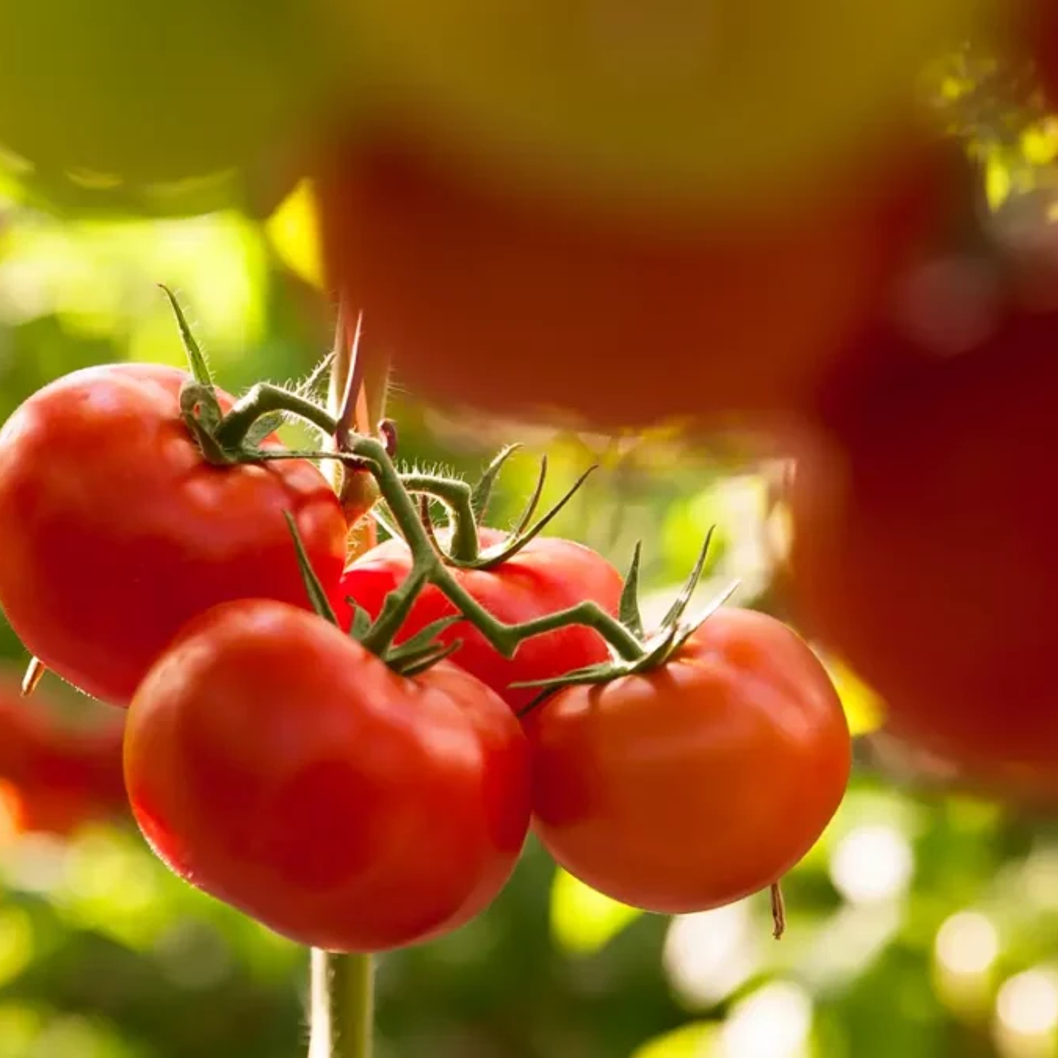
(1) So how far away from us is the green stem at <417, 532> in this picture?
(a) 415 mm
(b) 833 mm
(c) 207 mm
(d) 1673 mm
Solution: (a)
